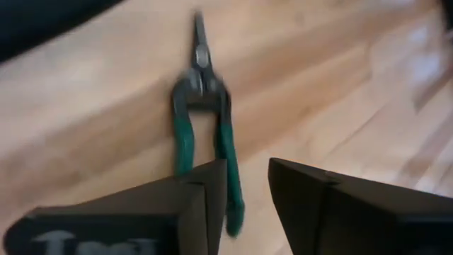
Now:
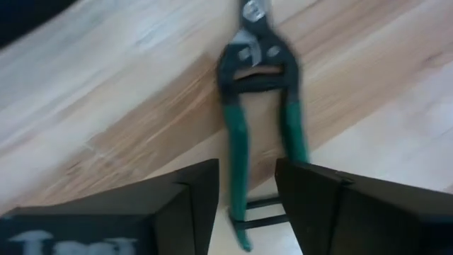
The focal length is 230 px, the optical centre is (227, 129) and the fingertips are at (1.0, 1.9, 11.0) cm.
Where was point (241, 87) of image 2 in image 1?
[189, 108]
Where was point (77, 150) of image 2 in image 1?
[27, 145]
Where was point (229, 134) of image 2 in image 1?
[176, 144]
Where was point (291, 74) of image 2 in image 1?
[224, 105]
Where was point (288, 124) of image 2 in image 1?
[222, 141]
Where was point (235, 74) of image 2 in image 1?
[186, 96]
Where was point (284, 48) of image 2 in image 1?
[220, 86]
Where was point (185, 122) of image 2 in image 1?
[138, 131]
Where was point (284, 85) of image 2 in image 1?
[218, 112]
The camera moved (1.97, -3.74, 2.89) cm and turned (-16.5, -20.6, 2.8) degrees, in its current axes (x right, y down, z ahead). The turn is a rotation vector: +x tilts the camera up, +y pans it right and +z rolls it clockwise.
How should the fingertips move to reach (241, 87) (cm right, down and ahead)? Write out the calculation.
In image 1: (189, 108)
Lens distortion: small
Corrected for the turn = (189, 108) rotated by (16.5, 20.6, -2.8) degrees = (271, 36)
Parallax in y = 36 − 87 = -51 px
Pixels from centre = 36 − 129 = -93 px
Depth = (focal length × move down − pixels from centre × move ahead) / parallax = (230 × (-3.74) − (-93) × 2.89) / (-51) = (-860.2 − (-268.77)) / (-51) = -591.43 / (-51) = 11.6 cm
Right of the camera = (x − centre x) × depth / focal length = (241 − 227) × 11.6 / 230 = 0.7 cm
Down from the camera = (y − centre y) × depth / focal length = (87 − 129) × 11.6 / 230 = -2.1 cm
Offset = (right, down, depth) − fingertips = (0.7, -2.1, 11.6) − (1.0, 1.9, 11.0) = (-0.3, -4.0, 0.6) cm
Would the fingertips close on that exact spot? no
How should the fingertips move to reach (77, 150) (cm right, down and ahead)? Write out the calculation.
In image 1: (27, 145)
Lens distortion: small
Corrected for the turn = (27, 145) rotated by (16.5, 20.6, -2.8) degrees = (139, 87)
Parallax in y = 87 − 150 = -63 px
Pixels from centre = 87 − 129 = -42 px
Depth = (focal length × move down − pixels from centre × move ahead) / parallax = (230 × (-3.74) − (-42) × 2.89) / (-63) = (-860.2 − (-121.38)) / (-63) = -738.82 / (-63) = 11.7 cm
Right of the camera = (x − centre x) × depth / focal length = (77 − 227) × 11.7 / 230 = -7.6 cm
Down from the camera = (y − centre y) × depth / focal length = (150 − 129) × 11.7 / 230 = 1.1 cm
Offset = (right, down, depth) − fingertips = (-7.6, 1.1, 11.7) − (1.0, 1.9, 11.0) = (-8.6, -0.8, 0.7) cm
Would the fingertips close on that exact spot? no
